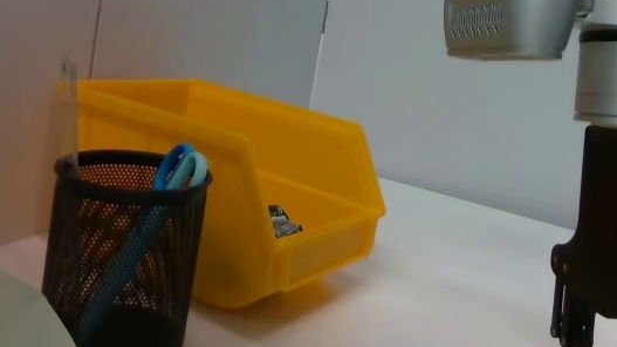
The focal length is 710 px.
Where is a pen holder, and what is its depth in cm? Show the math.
Pixel: (123, 240)
Edges: (48, 243), (196, 259)
Size in the image = √((196 - 48)² + (259 - 243)²) = 149 px
Physical size ≈ 7.6 cm
Depth = focal length × physical size / size in the image = 710 × 7.6 / 149 = 36.2 cm
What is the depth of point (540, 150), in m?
0.849
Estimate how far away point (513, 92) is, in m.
0.856
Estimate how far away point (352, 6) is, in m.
0.912
